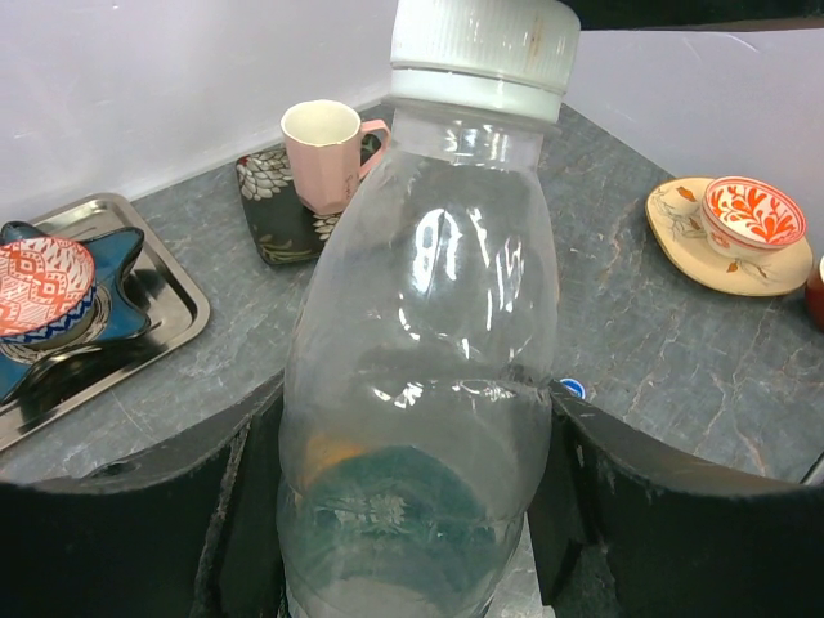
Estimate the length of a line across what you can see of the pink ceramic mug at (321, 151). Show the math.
Actual span ≈ 10.4 cm
Edge pixels: (296, 186), (352, 110)
Span in pixels = sqrt((352 - 296)^2 + (186 - 110)^2) = 94 px
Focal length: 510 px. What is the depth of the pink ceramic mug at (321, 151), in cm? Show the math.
Depth = focal length * actual span / span in pixels = 510 * 10.4 / 94 = 56.4 cm
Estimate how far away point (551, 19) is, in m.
0.076
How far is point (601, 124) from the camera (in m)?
0.816
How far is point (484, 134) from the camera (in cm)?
8.1
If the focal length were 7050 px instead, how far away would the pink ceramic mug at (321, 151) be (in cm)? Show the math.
Depth = focal length * actual span / span in pixels = 7050 * 10.4 / 94 = 780.0 cm
